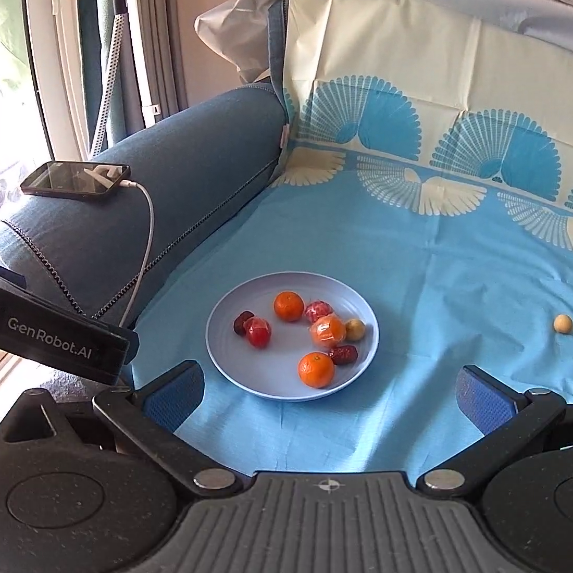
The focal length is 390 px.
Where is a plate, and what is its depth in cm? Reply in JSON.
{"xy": [265, 373], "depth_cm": 41.4}
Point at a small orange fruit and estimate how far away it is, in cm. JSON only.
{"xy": [314, 368], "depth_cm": 39.6}
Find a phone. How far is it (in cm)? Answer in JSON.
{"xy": [77, 180], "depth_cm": 42.2}
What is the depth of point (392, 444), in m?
0.35
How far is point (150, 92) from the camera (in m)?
0.84
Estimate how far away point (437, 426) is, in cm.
37.0
